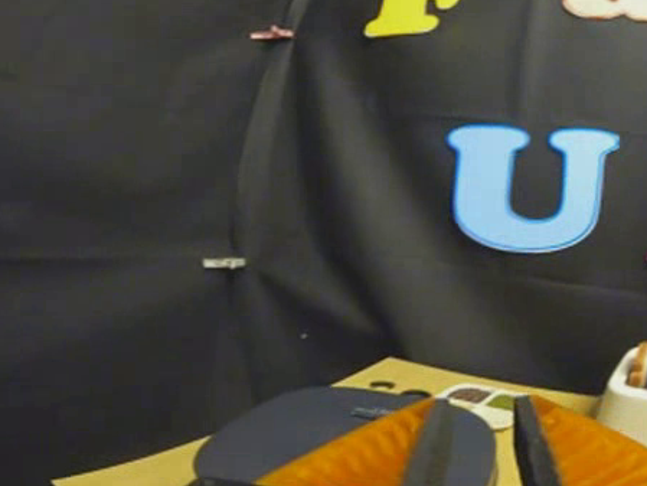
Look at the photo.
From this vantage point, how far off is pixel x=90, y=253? about 96.1 centimeters
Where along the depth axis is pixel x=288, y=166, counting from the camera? about 118.1 centimeters
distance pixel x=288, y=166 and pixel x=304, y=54 about 34.2 centimeters
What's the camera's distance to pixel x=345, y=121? about 105.4 centimeters
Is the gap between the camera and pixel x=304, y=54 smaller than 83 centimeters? no
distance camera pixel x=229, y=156 about 118.3 centimeters
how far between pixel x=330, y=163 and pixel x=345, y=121 about 11.7 centimeters
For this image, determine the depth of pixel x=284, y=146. about 118.4 centimeters
